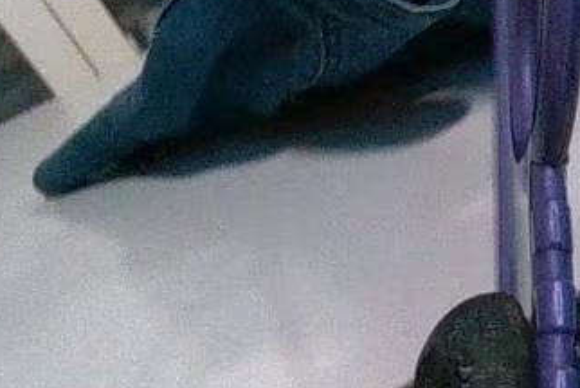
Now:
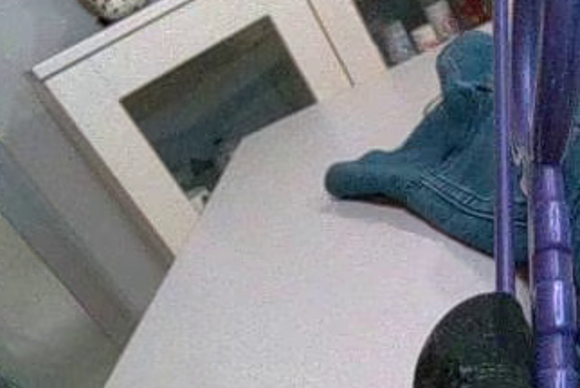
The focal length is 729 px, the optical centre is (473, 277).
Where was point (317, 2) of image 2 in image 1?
out of view
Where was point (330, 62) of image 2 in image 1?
[71, 54]
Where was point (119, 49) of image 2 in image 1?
out of view
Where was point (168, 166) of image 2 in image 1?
out of view
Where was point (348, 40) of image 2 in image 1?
[91, 29]
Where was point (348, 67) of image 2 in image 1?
[94, 60]
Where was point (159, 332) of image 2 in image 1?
out of view
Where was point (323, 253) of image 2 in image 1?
[11, 272]
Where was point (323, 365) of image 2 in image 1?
out of view
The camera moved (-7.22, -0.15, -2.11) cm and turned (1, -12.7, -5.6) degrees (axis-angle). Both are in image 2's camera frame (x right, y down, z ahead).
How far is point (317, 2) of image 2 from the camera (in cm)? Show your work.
Match in image 1: out of view, so can't triangulate
Estimated depth ~ 109.3 cm
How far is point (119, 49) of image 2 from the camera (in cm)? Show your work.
Match in image 1: out of view, so can't triangulate
Estimated depth ~ 96.8 cm
